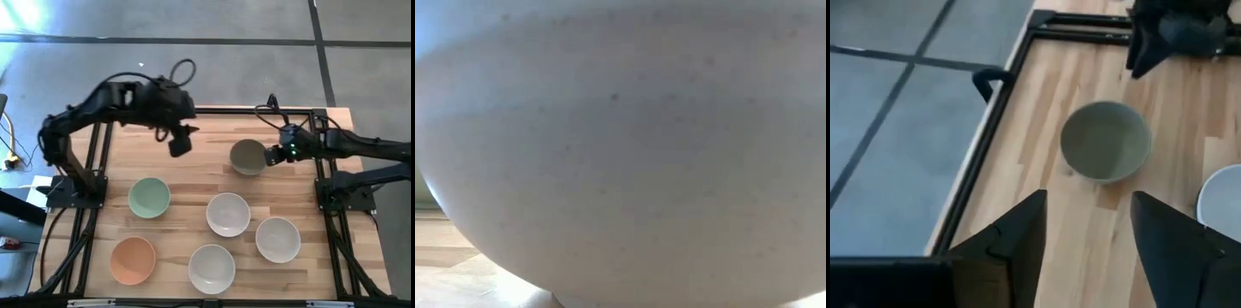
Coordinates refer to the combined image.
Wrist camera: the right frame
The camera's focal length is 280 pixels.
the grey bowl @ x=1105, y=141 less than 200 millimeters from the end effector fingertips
no

